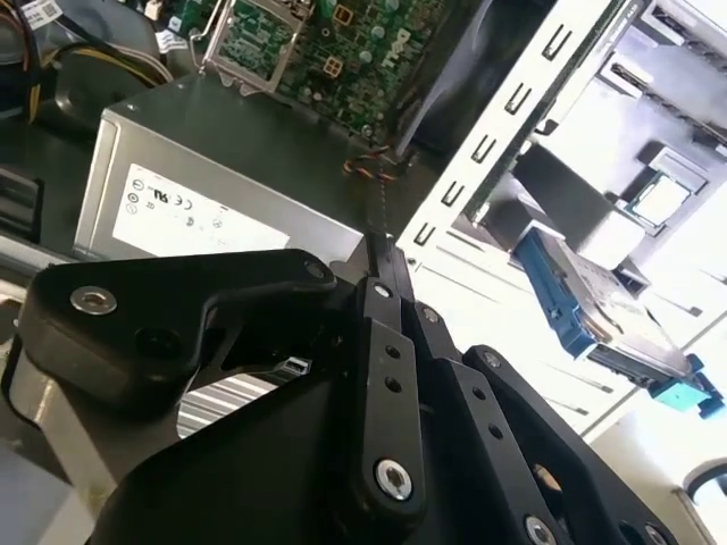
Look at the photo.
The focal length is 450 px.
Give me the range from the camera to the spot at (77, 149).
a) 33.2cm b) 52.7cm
a)
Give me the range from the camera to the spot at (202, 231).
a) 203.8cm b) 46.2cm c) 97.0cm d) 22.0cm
d)
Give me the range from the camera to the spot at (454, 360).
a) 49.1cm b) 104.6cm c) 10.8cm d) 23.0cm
c)
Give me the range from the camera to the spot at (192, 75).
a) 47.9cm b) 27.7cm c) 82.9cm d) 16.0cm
b)
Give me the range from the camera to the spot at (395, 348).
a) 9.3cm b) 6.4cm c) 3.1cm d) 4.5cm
a)
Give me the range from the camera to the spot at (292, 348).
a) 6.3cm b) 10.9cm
b)
